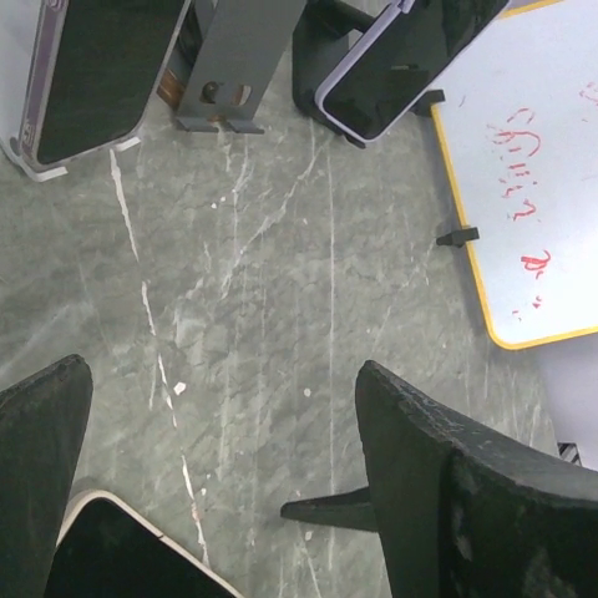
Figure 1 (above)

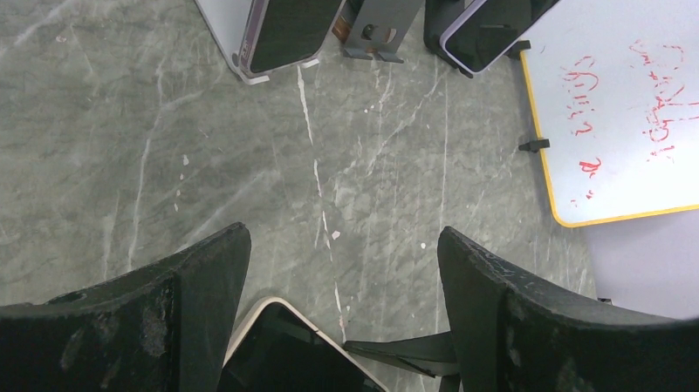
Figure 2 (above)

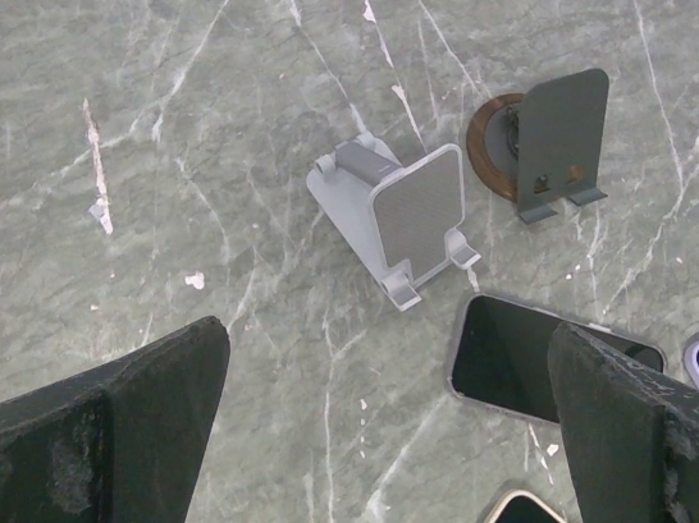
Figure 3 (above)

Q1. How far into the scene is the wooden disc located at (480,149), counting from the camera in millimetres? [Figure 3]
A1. 419

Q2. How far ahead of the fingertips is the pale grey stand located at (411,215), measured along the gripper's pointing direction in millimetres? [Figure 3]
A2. 145

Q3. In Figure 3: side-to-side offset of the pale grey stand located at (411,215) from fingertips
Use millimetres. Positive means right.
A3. +7

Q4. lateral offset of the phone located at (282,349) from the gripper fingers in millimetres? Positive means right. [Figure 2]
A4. -44

